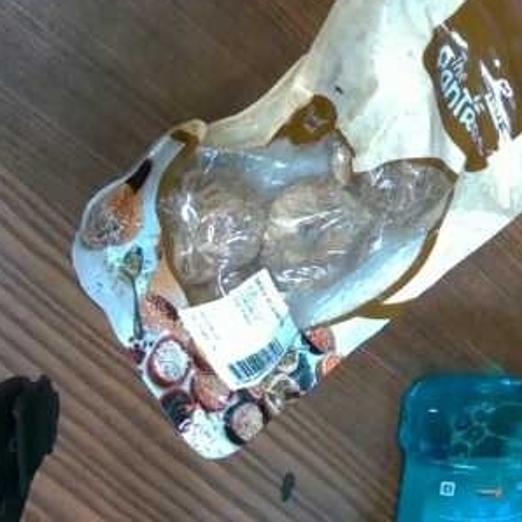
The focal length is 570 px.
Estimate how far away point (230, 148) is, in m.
0.22
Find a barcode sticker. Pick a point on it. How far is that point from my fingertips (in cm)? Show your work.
Where the fingertips would meet: at (324, 409), depth ≈ 9.5 cm
Barcode sticker: at (249, 335), depth ≈ 22.6 cm
Forward = object depth - fingertip depth = 22.6 - 9.5 = 13.1 cm
Right of the fingertips ≈ -3.1 cm
Down from the fingertips ≈ 1.7 cm
Total distance = √(forward² + right² + down²) = √(13.1² + (-3.1)² + 1.7²) = 13.6 cm
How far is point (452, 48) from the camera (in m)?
0.23
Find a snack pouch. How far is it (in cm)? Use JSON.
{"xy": [312, 225], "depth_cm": 22.0}
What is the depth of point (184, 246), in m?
0.21
